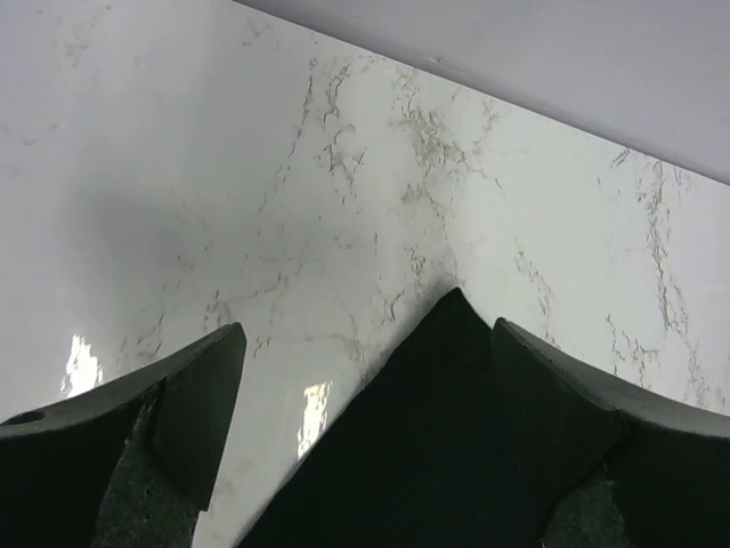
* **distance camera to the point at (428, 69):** 20 cm.
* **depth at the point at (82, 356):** 15 cm.
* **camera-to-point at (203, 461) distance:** 11 cm.
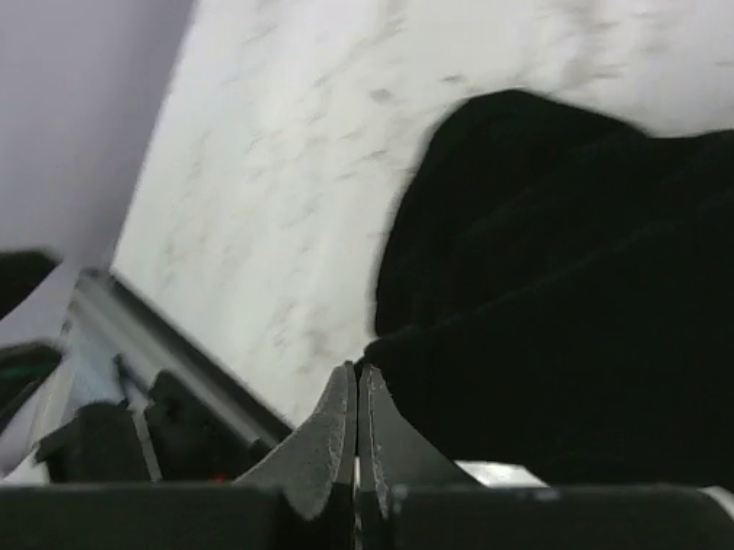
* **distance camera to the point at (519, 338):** 33 cm.
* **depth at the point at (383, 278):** 43 cm.
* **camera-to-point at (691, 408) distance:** 29 cm.
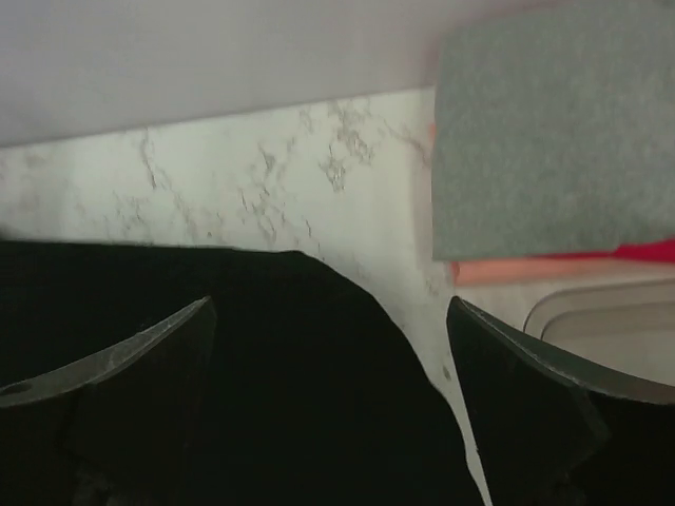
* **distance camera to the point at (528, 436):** 9 cm.
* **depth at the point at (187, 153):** 52 cm.
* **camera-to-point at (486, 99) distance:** 34 cm.
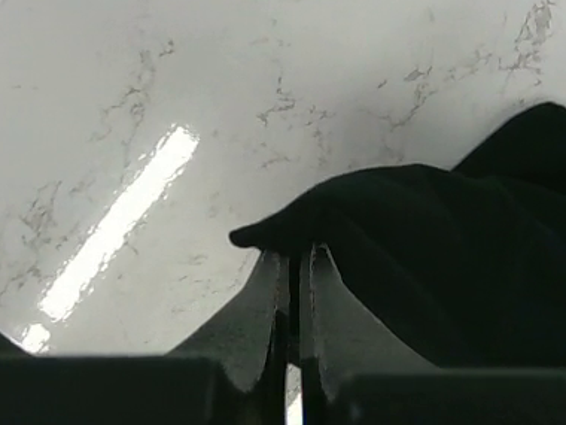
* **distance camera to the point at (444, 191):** 33 cm.
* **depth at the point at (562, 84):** 37 cm.
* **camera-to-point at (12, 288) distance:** 35 cm.
